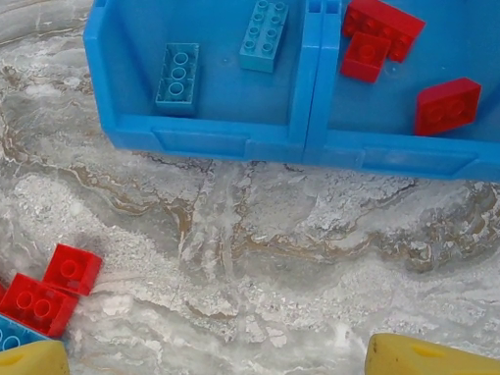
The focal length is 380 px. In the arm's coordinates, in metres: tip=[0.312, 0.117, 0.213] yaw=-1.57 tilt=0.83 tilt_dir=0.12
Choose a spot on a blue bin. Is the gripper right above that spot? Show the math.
Blue bin: at (289, 136)
Going straight down, the gripper lands at: (250, 360)
Offset right in the image ≈ 0.037 m
Offset up in the image ≈ 0.144 m
Image right, in the arm's axes = (cos(yaw), sin(yaw)) = (cos(-1.57), sin(-1.57)) = (0.001, -1.000)
Image up, in the arm's axes = (-sin(yaw), cos(yaw)) = (1.000, 0.001)
Move = offset right × image right + offset up × image up = 0.037 × (0.001, -1.000) + 0.144 × (1.000, 0.001) = (0.144, -0.037) m
Target = tip + move = (0.312, 0.117) + (0.144, -0.037) = (0.456, 0.080) m
Distance to move = √(0.144² + (-0.037)²) = 0.149 m
Lined up (within 0.02 m)? 0.149 ≥ 0.02, so no
